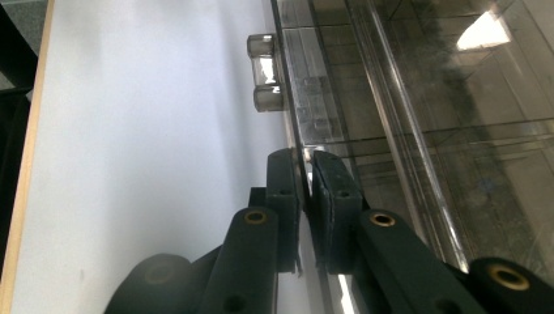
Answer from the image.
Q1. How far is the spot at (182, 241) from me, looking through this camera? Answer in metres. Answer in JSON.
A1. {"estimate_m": 0.175}

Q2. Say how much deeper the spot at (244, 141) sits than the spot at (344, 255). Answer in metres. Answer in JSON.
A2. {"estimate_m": 0.124}

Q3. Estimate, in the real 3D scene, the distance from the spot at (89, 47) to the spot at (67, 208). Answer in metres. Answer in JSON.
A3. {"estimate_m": 0.127}

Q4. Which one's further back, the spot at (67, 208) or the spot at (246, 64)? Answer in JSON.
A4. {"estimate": "spot at (246, 64)"}

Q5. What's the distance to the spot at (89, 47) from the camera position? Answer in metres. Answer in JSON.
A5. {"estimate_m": 0.221}

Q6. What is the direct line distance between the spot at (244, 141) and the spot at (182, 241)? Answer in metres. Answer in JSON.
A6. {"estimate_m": 0.076}

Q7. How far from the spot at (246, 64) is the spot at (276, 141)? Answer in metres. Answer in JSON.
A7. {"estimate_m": 0.069}

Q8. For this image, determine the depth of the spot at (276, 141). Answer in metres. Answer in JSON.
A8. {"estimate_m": 0.200}

